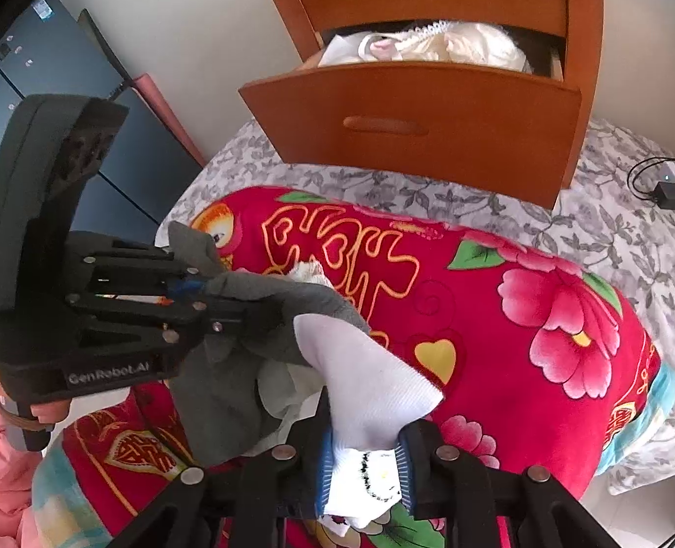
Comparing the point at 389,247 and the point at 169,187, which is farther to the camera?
the point at 169,187

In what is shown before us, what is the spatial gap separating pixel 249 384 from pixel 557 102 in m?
0.300

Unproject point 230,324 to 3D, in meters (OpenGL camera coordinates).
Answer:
(-0.046, -0.020, -0.122)

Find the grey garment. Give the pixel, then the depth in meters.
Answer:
[226,387], 0.151 meters

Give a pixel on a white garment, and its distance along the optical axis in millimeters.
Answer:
(364, 377), 99 millimeters

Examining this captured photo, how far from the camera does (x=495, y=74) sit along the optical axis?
179 mm

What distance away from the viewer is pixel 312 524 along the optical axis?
14.3cm

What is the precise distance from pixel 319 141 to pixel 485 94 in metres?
0.216

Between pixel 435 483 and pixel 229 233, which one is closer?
pixel 435 483

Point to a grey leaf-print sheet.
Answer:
[625,225]

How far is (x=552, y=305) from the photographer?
5.40 inches

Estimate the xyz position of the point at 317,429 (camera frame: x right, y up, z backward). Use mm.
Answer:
(-7, -49, -86)

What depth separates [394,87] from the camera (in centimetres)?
24.3

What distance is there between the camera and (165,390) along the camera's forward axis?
0.205 meters

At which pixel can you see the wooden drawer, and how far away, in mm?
(413, 107), 253 mm

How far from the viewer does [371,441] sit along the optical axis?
0.289ft

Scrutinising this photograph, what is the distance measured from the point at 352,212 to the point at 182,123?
1713mm

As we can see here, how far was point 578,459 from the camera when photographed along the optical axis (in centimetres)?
9.8

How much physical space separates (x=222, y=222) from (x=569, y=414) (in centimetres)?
27.5

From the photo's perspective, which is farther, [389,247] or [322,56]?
[322,56]

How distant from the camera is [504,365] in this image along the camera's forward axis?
0.133m
